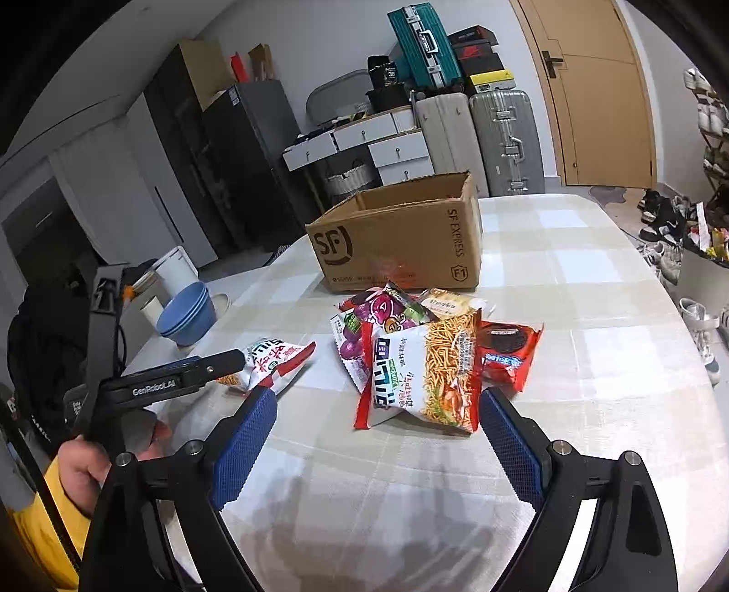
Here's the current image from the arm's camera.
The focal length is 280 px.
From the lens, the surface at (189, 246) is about 271 centimeters away.
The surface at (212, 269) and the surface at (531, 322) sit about 306 centimeters from each other.
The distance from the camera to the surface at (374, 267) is 32 centimeters.
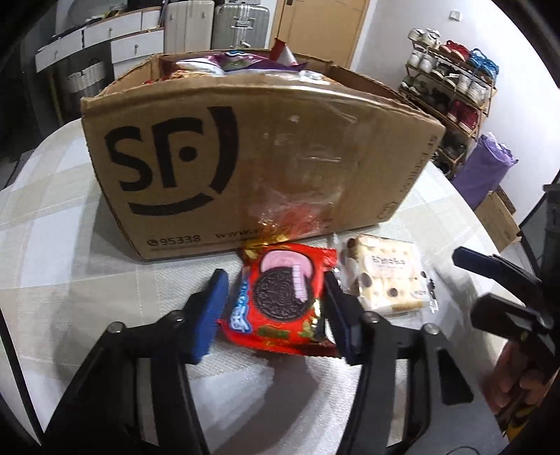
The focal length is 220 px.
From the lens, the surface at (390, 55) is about 134 centimeters away.
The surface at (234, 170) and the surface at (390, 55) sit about 224 centimeters from each other.
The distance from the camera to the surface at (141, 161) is 8 centimeters.
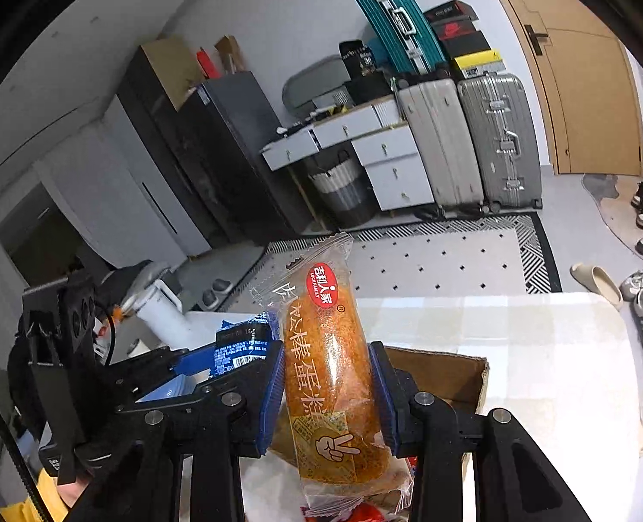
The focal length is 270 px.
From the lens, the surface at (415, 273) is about 112 centimeters away.
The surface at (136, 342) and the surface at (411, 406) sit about 98 centimeters from each other.
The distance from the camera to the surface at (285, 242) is 205 centimeters.
